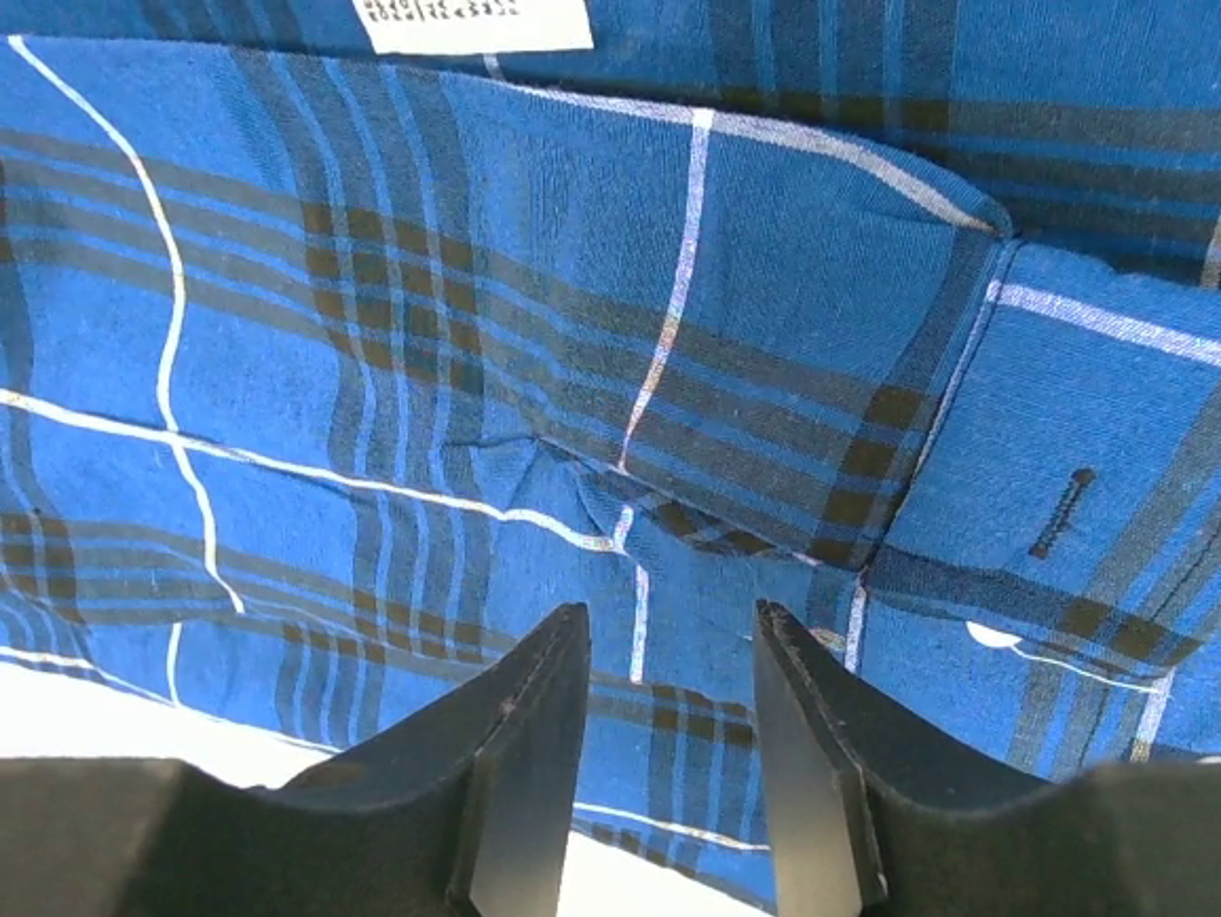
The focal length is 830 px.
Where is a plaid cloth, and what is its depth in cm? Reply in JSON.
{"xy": [402, 358], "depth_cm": 18.3}
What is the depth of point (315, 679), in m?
0.26
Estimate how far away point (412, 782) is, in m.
0.07
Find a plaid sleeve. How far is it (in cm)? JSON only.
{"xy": [1143, 434], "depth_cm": 12.6}
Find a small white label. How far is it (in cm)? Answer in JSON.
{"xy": [448, 30], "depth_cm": 15.1}
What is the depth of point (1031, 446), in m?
0.13
